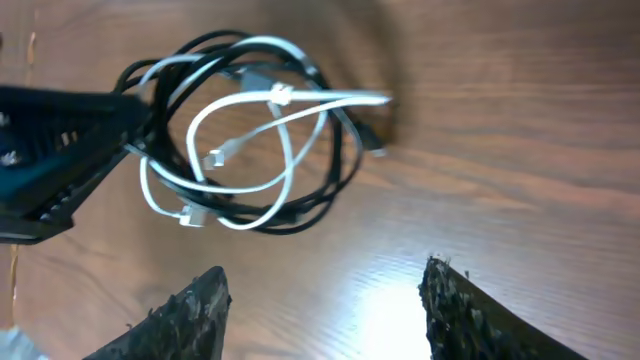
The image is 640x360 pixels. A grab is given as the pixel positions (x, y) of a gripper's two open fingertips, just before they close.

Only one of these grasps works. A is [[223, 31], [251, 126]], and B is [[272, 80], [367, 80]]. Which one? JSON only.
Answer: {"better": "A", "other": "finger_hits_object"}

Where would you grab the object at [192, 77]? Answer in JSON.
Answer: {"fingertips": [[245, 31], [265, 126]]}

